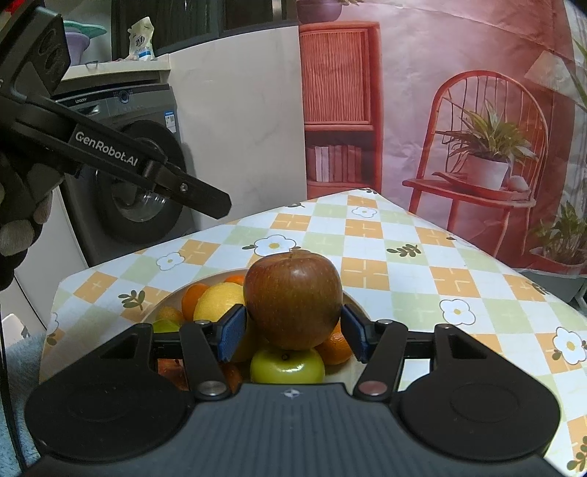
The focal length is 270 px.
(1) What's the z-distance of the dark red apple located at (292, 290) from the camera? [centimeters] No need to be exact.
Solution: Roughly 12 cm from the viewpoint.
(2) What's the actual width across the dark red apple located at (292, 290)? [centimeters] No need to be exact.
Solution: Roughly 5 cm.
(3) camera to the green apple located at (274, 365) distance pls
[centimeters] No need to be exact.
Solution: The camera is 14 cm from the green apple located at (274, 365).
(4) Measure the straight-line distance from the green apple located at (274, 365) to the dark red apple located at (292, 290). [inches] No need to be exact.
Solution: I'd say 2 in.
